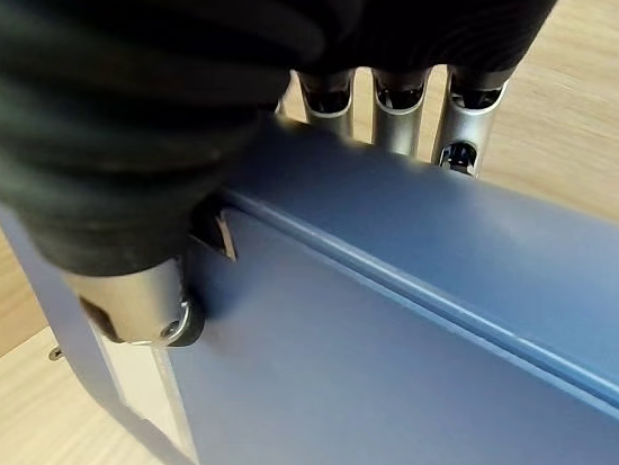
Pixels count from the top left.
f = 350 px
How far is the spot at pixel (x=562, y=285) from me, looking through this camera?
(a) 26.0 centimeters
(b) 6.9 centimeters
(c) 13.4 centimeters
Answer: (b)
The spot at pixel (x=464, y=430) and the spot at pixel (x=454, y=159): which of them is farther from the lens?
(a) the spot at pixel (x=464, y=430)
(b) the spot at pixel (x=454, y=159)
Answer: (b)
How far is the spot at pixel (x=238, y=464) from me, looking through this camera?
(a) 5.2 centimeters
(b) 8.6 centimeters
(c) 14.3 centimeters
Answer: (c)
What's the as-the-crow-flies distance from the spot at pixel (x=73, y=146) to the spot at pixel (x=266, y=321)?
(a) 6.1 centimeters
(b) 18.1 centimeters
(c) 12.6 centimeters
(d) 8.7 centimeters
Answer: (a)
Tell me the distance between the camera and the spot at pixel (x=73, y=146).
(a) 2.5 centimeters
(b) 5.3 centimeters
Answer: (b)
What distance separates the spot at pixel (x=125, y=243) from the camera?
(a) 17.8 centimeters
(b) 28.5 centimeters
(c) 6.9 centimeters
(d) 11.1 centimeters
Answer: (c)
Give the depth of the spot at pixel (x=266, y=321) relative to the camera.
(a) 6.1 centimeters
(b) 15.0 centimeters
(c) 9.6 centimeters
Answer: (c)
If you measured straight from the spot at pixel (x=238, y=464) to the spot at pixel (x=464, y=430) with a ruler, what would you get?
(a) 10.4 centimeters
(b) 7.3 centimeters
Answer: (a)
